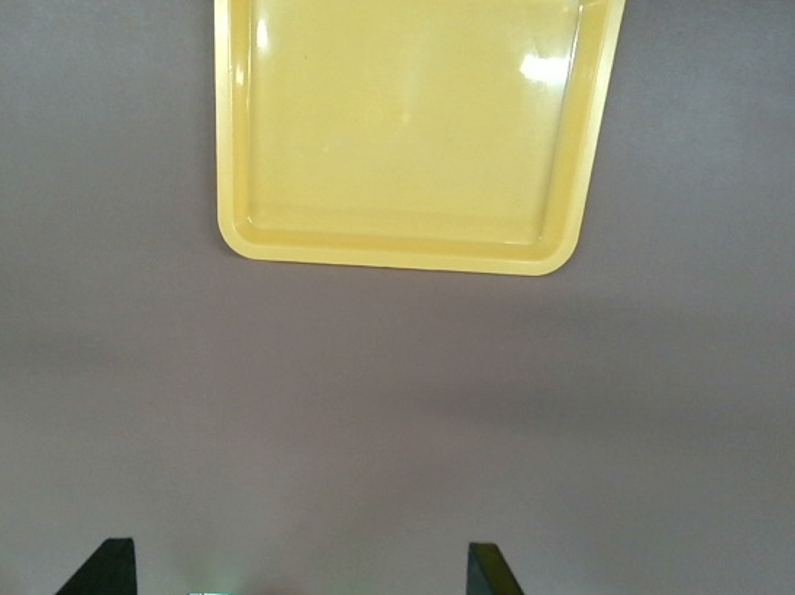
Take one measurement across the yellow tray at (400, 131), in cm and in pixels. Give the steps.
Actual size ≈ 33.3 cm
Edges: (218, 135), (597, 135)
Apparent size = 597 - 218 = 379 px
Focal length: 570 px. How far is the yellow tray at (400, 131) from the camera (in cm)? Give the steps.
Distance from the camera = focal length · actual size / apparent size = 570 · 33.3 / 379 = 50.1 cm
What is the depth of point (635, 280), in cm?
56.2
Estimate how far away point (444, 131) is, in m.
0.515
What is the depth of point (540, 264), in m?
0.532
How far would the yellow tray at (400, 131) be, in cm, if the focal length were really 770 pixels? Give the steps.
Distance from the camera = focal length · actual size / apparent size = 770 · 33.3 / 379 = 67.7 cm
